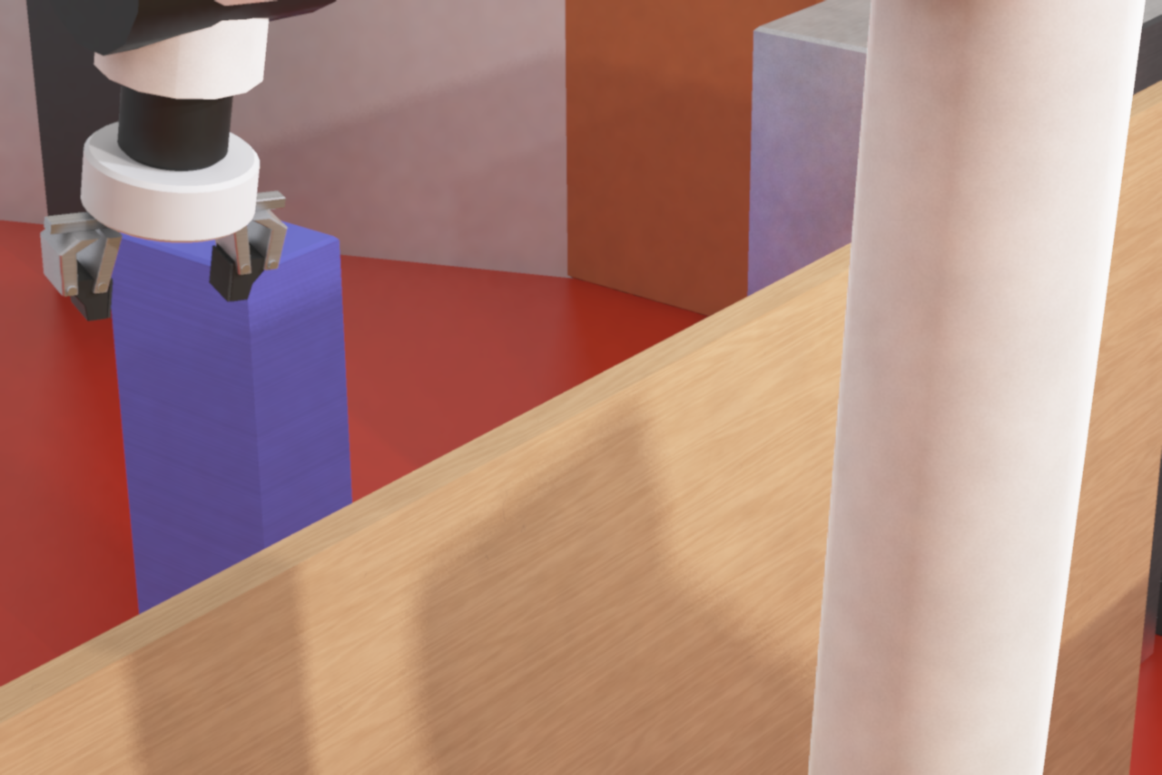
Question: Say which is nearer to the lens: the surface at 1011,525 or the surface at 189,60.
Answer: surface at 1011,525

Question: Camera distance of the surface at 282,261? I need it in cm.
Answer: 240

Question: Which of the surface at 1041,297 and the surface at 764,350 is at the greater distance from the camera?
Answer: surface at 764,350

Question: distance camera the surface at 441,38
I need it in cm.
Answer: 386

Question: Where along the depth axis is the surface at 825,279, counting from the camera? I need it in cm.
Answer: 129

